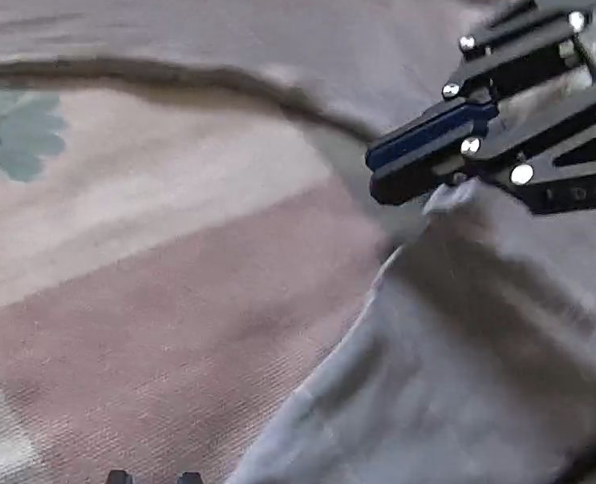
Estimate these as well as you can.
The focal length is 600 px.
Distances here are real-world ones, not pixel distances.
distance from pixel (578, 10) to pixel (218, 137) is roughly 16.6cm
Relative to the camera, pixel (397, 219) sits at a depth of 28.1cm.
Of pixel (593, 379) and pixel (465, 149), the one with the larger depth is pixel (593, 379).
Between pixel (593, 379) and pixel (465, 149), the distance is 15.1cm.
Judging by eye, pixel (36, 76) is 24.9cm from the camera.
Seen from the camera, of pixel (578, 10) and pixel (218, 137) the further one is pixel (218, 137).
The distance between the lens and pixel (136, 220) is 22.1cm.
